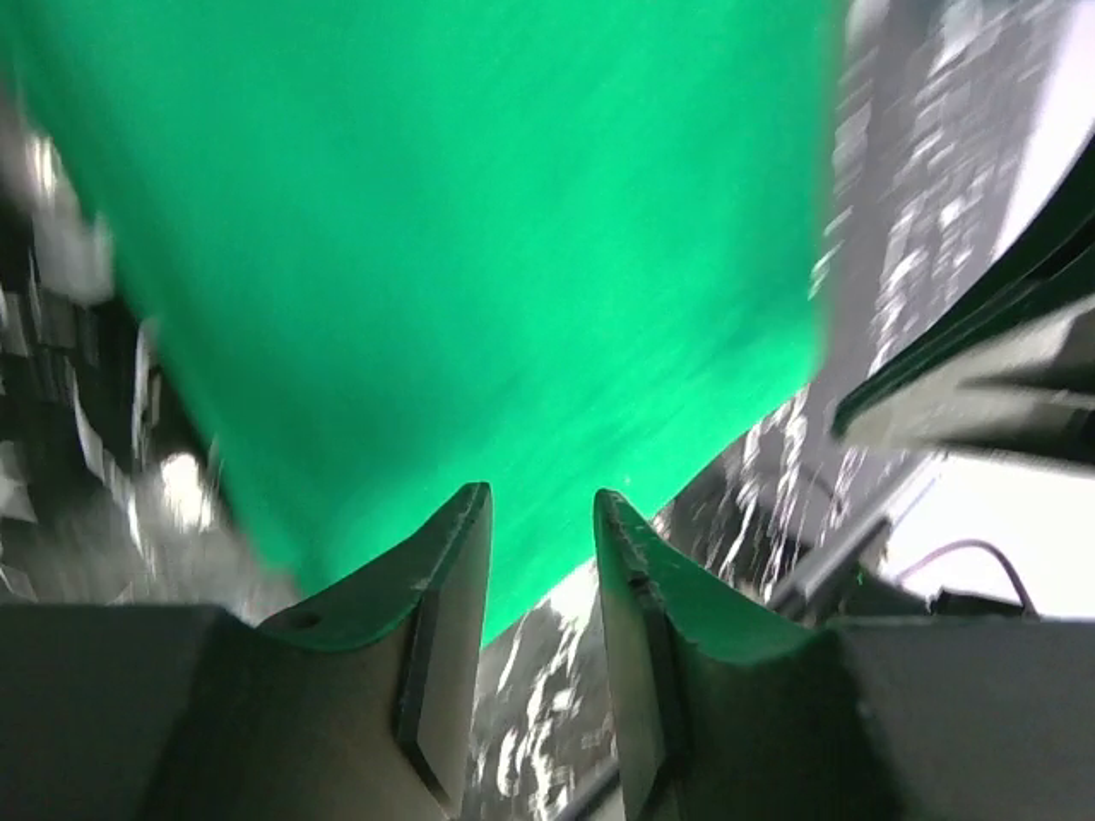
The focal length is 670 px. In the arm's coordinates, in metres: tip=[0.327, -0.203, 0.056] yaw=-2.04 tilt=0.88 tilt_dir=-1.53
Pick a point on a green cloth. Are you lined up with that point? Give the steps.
Green cloth: pixel (447, 243)
Going straight down, the gripper lands at: (443, 447)
Error right in the image ≈ 0.006 m
Error up in the image ≈ 0.051 m
Image right, in the arm's axes = (cos(yaw), sin(yaw)) = (cos(-2.04), sin(-2.04)) = (-0.452, -0.892)
Image up, in the arm's axes = (-sin(yaw), cos(yaw)) = (0.892, -0.452)
Move = error right × image right + error up × image up = 0.006 × (-0.452, -0.892) + 0.051 × (0.892, -0.452) = (0.043, -0.028) m
Target = tip + move = (0.327, -0.203) + (0.043, -0.028) = (0.370, -0.231) m
Distance to move = √(0.043² + (-0.028)²) = 0.051 m
Lined up (within 0.02 m)? 0.051 ≥ 0.02, so no
